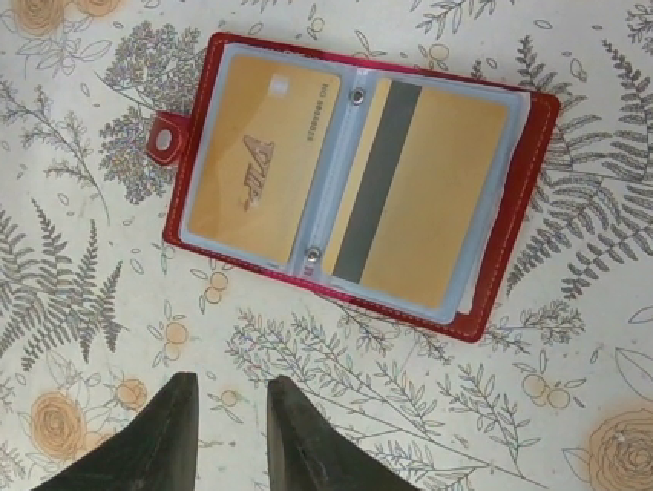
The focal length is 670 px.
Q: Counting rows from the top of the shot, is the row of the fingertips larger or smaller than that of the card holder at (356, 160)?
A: larger
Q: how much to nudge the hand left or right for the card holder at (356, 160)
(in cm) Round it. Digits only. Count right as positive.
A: 5
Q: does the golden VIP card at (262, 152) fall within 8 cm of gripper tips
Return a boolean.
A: false
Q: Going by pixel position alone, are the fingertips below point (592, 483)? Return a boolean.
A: false
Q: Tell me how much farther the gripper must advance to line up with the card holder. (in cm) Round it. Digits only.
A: 15
